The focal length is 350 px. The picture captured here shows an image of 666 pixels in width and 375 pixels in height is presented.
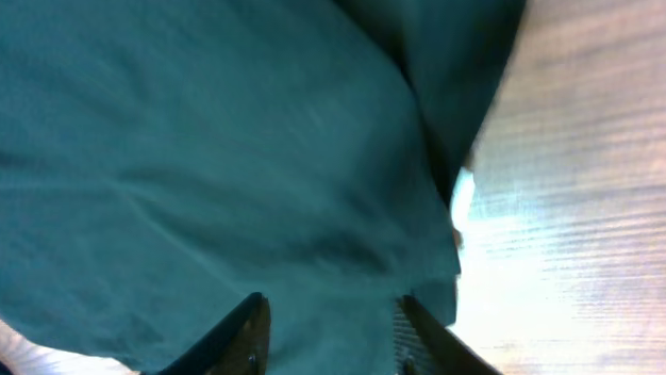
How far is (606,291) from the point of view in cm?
15.3

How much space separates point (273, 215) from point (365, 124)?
72 mm

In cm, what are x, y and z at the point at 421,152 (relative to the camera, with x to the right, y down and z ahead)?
(3.7, -1.4, 14.3)

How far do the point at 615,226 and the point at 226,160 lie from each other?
172mm

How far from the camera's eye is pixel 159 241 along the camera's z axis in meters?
0.22

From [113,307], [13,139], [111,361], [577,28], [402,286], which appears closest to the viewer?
[577,28]

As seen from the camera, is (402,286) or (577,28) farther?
(402,286)

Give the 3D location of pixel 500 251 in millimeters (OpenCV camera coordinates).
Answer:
(76, 29, 157)

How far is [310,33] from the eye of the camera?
13.1cm

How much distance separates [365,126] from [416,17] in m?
0.04

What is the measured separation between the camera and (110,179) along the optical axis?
201mm

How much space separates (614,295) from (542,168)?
73 millimetres

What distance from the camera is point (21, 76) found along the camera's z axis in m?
0.18

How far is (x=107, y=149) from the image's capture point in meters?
0.19

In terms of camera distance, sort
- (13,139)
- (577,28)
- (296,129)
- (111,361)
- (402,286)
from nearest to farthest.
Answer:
(577,28) → (296,129) → (402,286) → (13,139) → (111,361)

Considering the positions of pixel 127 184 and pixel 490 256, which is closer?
pixel 490 256

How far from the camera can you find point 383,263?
174 mm

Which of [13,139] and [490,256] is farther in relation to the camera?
[13,139]

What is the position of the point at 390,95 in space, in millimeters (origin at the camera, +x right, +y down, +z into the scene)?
(22, -36, 133)

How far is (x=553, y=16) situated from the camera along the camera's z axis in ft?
0.36

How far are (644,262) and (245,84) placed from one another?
0.18 m

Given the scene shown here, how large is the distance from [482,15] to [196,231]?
0.18m

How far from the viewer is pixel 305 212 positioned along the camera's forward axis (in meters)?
0.17
